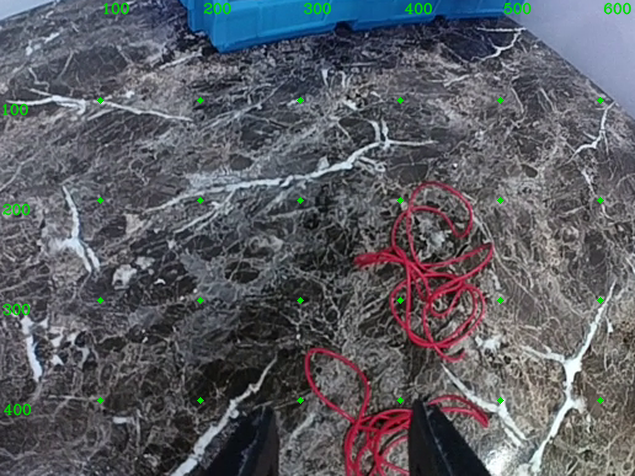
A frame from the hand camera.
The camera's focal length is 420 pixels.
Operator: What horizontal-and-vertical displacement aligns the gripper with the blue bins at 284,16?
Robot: Jog 47 millimeters left and 96 millimeters up.
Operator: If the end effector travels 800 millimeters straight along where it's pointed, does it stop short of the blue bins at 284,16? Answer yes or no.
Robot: no
